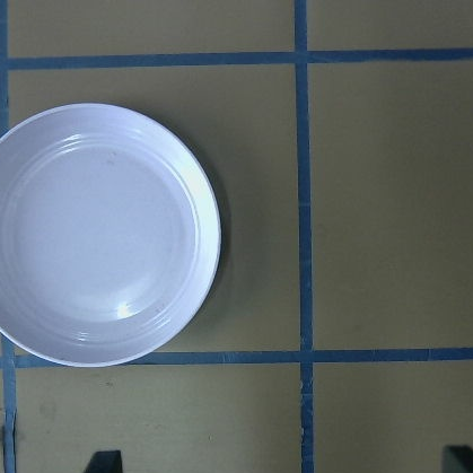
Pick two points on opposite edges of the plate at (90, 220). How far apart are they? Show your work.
Actual span ≈ 19.6 cm
Opposite edges: (89, 104), (89, 365)
Span in pixels = 365 - 104 = 261 px
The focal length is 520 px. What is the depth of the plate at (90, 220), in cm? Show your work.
Distance from the camera = focal length × actual span / span in pixels = 520 × 19.6 / 261 = 39.0 cm
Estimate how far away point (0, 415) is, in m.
0.420
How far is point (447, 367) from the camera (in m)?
0.414
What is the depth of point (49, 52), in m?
0.417
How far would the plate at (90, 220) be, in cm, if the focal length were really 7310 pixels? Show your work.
Distance from the camera = focal length × actual span / span in pixels = 7310 × 19.6 / 261 = 549.0 cm
